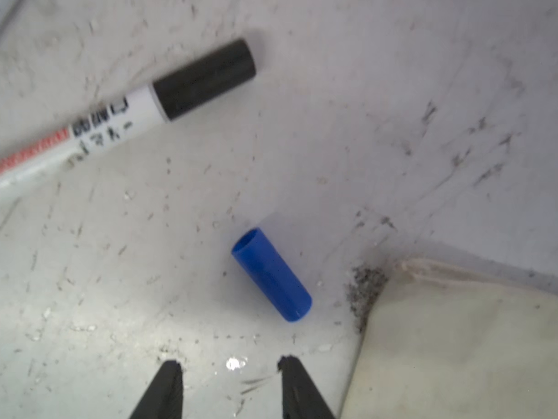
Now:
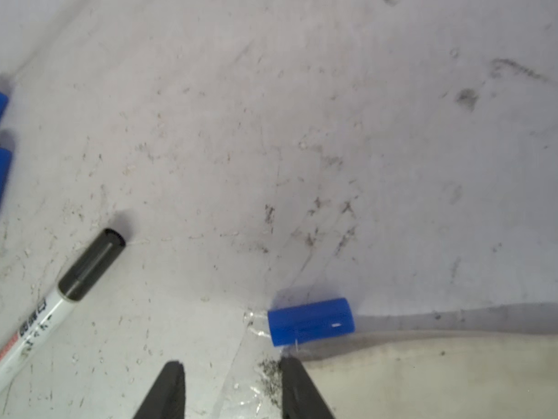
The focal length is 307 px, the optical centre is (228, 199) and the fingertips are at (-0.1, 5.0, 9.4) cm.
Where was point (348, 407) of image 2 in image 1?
[433, 329]
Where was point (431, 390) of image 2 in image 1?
[509, 335]
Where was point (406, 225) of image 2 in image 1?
[548, 180]
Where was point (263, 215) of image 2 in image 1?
[422, 112]
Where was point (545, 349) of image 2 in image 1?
out of view
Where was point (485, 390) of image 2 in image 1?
[551, 346]
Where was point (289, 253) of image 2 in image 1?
[431, 165]
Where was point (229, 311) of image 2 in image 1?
[343, 204]
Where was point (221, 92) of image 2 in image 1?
out of view
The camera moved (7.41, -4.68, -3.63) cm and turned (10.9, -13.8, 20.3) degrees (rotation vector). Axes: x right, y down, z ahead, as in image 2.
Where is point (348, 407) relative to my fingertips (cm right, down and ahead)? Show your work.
In image 1: (433, 329)
Lens distortion: small
Corrected for the turn = (433, 329) rotated by (-10.9, 13.8, -20.3) degrees = (655, 321)
Shift in x = 655 - 348 = 307 px
Pixels from centre = 655 - 228 = 427 px
Depth = (focal length × move right - pixels from centre × move ahead) / shift = (307 × 7.41 - 427 × (-3.63)) / 307 = (2274.87 - (-1550.01)) / 307 = 3824.88 / 307 = 12.5 cm
Right of the camera ≈ 4.9 cm
Down from the camera ≈ 8.0 cm
Offset = (right, down, depth) - fingertips = (4.9, 8.0, 12.5) - (-0.1, 5.0, 9.4) = (5.0, 3.0, 3.1) cm
Is that point where the fingertips would close? no
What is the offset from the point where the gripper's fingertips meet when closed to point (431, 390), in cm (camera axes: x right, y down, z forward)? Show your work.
In image 1: (509, 335)
Lens distortion: small
Corrected for the turn = (509, 335) rotated by (-10.9, 13.8, -20.3) degrees = (794, 298)
Shift in x = 794 - 431 = 363 px
Pixels from centre = 794 - 228 = 566 px
Depth = (focal length × move right - pixels from centre × move ahead) / shift = (307 × 7.41 - 566 × (-3.63)) / 363 = (2274.87 - (-2054.58)) / 363 = 4329.45 / 363 = 11.9 cm
Right of the camera ≈ 7.9 cm
Down from the camera ≈ 7.0 cm
Offset = (right, down, depth) - fingertips = (7.9, 7.0, 11.9) - (-0.1, 5.0, 9.4) = (8.0, 2.0, 2.5) cm
Is that point where the fingertips would close? no
